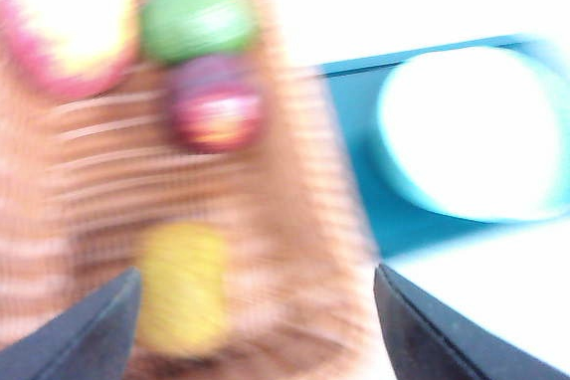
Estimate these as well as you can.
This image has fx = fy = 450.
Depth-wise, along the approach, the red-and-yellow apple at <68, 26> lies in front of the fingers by 15.5 centimetres.
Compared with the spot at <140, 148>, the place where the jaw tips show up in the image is lower.
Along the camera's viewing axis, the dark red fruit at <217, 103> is 25.7 centimetres out.
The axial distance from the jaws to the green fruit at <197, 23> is 18.8 centimetres.
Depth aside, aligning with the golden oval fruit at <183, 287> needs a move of 3.9 centimetres left and 6.4 centimetres down.
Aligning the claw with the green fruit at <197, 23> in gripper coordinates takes 3.9 centimetres left and 5.8 centimetres up.
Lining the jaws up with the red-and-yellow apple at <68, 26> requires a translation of 10.6 centimetres left and 5.8 centimetres up.
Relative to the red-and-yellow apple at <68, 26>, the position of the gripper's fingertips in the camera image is lower.
